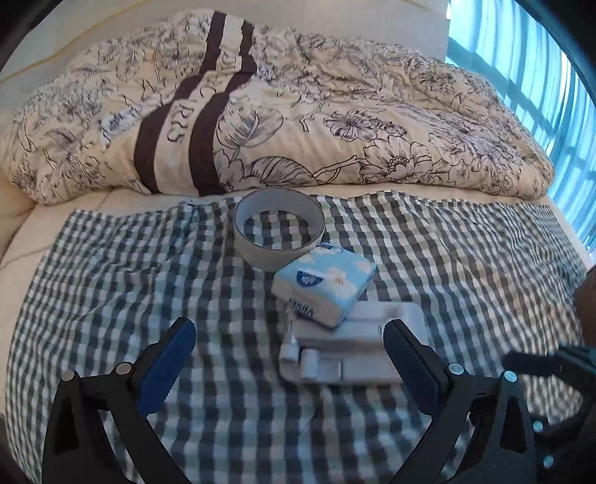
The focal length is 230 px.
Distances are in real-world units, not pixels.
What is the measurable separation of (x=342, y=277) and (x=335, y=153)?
6.73 inches

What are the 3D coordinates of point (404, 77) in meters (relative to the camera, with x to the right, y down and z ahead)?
(0.302, -0.466, 0.408)

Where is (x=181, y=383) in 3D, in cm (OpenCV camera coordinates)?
(-7.6, 9.0, 12.9)

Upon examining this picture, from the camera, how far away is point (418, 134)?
260 millimetres

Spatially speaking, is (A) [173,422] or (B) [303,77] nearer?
(A) [173,422]

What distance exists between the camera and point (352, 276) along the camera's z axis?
6.20 inches

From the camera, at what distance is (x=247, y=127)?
0.835 feet

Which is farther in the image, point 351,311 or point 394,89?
point 394,89

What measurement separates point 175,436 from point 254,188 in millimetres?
270

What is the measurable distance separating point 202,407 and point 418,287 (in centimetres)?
19.7

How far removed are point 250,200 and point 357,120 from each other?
0.194m

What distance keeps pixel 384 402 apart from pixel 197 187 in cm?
30.3

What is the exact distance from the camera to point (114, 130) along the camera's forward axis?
22.6 cm

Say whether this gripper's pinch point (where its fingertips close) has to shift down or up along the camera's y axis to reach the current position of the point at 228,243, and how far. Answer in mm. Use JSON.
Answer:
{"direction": "up", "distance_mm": 46}

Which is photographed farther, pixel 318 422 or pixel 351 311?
pixel 351 311

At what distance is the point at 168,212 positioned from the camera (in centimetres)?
23.8

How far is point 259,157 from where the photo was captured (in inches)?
9.89

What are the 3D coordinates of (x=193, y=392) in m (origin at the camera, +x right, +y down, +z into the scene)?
(-0.066, 0.094, 0.127)

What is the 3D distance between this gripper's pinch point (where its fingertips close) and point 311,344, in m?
0.026

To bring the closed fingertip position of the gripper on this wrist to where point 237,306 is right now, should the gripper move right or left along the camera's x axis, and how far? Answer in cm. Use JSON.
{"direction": "left", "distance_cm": 4.0}

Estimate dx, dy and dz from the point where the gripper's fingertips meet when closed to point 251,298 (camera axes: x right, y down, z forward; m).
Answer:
(-0.029, -0.001, 0.047)

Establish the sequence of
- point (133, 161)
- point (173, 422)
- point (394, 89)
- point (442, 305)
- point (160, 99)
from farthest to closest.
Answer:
point (394, 89)
point (160, 99)
point (133, 161)
point (442, 305)
point (173, 422)

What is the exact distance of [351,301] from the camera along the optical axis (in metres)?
0.144

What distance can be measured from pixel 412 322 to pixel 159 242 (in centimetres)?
24.2

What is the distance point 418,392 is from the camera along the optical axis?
6.7 centimetres

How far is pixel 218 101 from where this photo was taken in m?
0.295

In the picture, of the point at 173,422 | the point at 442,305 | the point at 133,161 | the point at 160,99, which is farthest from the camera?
the point at 160,99
